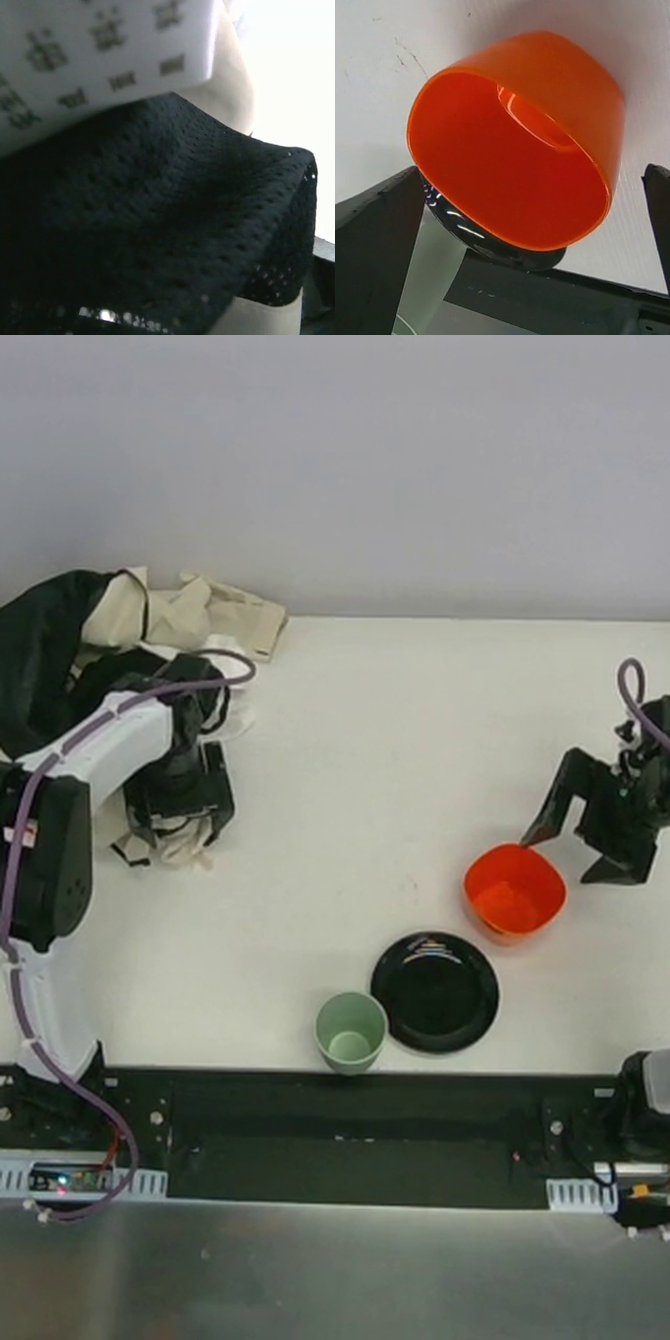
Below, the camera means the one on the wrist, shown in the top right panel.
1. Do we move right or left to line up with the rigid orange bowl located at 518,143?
Left
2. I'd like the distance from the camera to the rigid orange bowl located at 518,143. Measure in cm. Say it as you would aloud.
Twenty-seven centimetres
